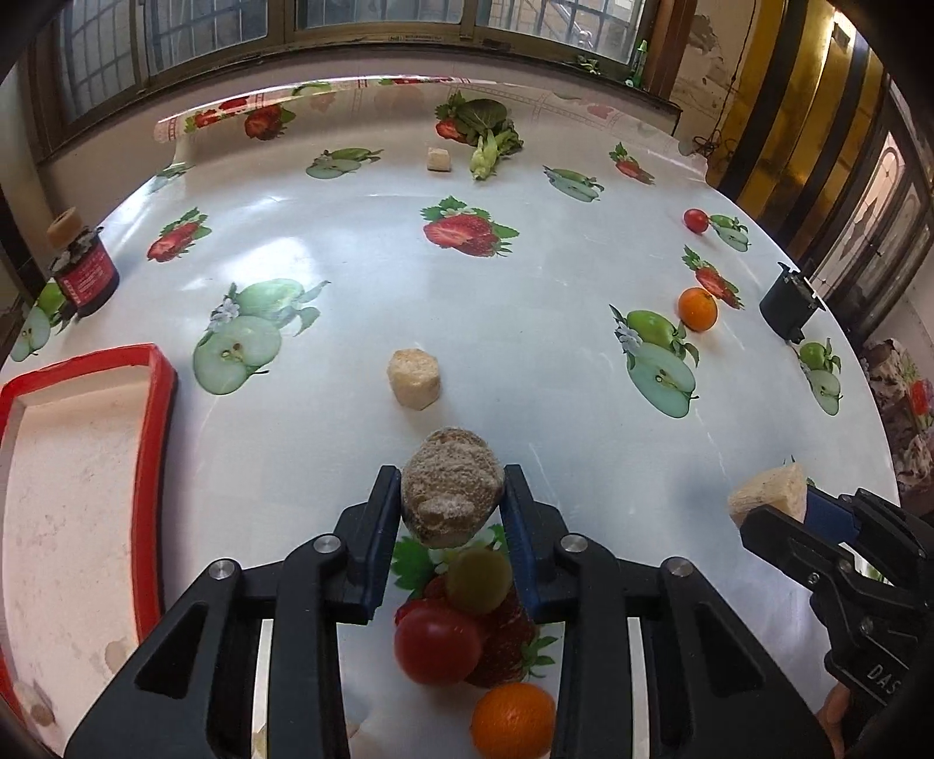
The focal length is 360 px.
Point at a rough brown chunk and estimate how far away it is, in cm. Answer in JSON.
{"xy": [453, 502], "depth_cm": 10.3}
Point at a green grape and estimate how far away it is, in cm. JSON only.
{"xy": [479, 581], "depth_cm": 11.6}
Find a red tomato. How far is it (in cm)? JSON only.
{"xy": [438, 643], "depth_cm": 9.8}
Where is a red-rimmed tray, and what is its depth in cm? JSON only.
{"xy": [155, 497], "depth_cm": 11.9}
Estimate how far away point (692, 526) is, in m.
0.15
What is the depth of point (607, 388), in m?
0.20
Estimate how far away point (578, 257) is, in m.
0.27
